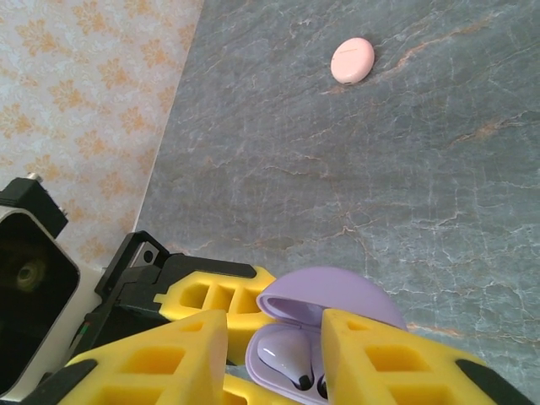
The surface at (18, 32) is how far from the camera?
Approximately 0.523 m
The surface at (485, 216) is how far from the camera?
Approximately 0.261 m
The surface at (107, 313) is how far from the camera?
Approximately 0.128 m
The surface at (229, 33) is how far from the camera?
Approximately 0.558 m
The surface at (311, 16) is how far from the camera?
Approximately 0.433 m
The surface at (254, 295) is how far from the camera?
Approximately 0.124 m
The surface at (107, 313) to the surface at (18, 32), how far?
Approximately 0.609 m
